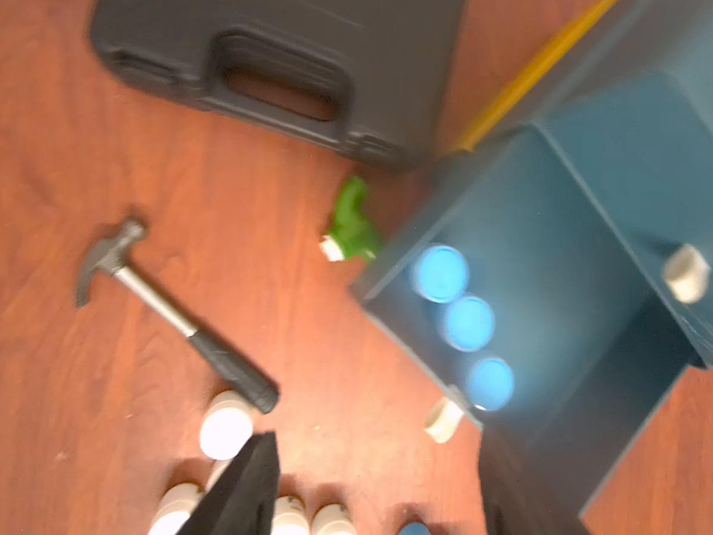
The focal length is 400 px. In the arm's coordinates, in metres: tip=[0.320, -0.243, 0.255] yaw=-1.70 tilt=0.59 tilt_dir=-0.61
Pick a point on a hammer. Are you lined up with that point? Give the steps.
Hammer: at (106, 258)
Where the gripper would land: (294, 295)
Offset right in the picture: about -0.131 m
Offset up in the picture: about 0.031 m
Picture right, in the arm's axes = (cos(yaw), sin(yaw)) = (cos(-1.70), sin(-1.70)) = (-0.129, -0.992)
Picture up, in the arm's axes = (-sin(yaw), cos(yaw)) = (0.992, -0.129)
Move = offset right * picture right + offset up * picture up = -0.131 * (-0.129, -0.992) + 0.031 * (0.992, -0.129) = (0.048, 0.126) m
New position = tip + move = (0.320, -0.243) + (0.048, 0.126) = (0.368, -0.117) m
Length of the move = sqrt(0.048^2 + 0.126^2) = 0.135 m
Lined up (within 0.02 m)? 0.135 >= 0.02, so no
